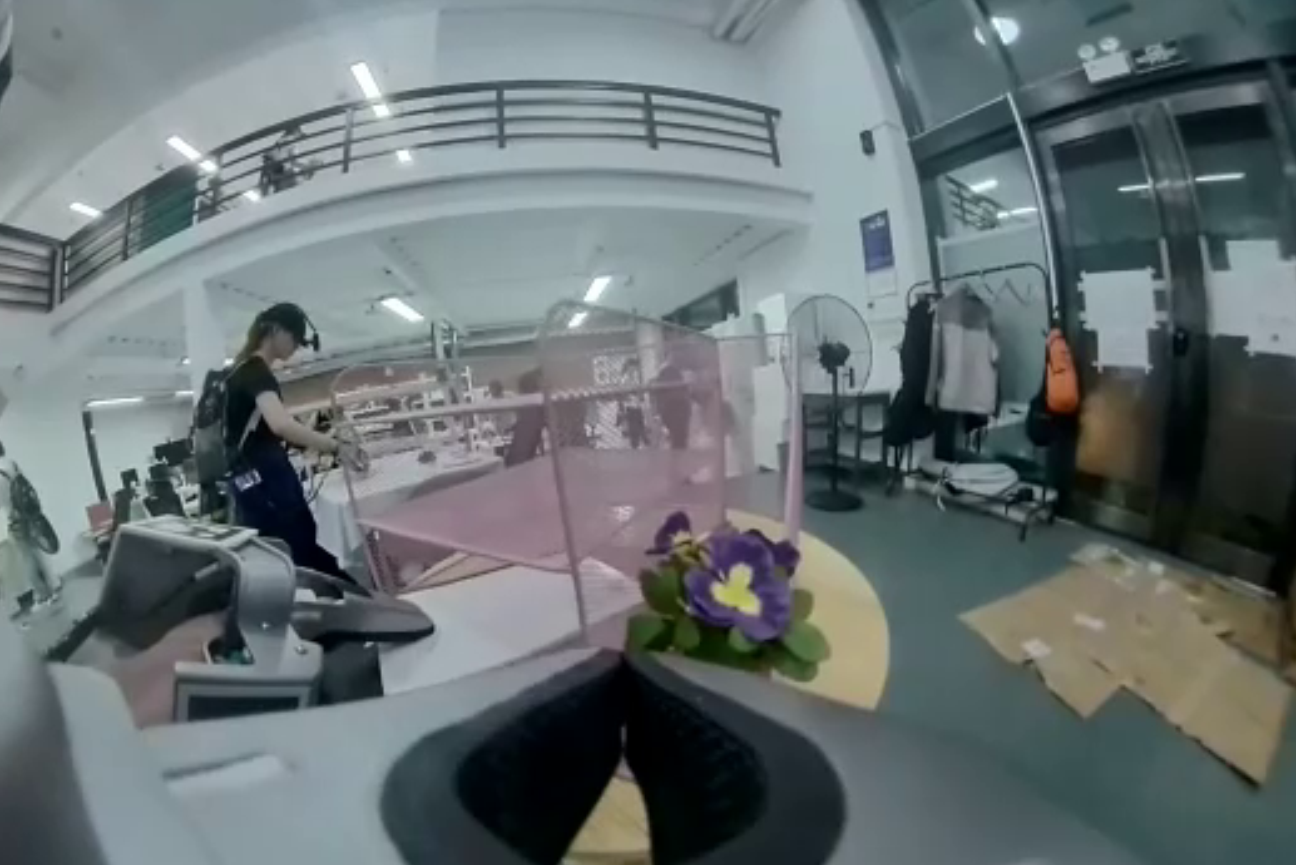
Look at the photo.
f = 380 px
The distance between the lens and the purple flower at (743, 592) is 19.6 centimetres.
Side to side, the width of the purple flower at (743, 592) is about 5.2 centimetres.
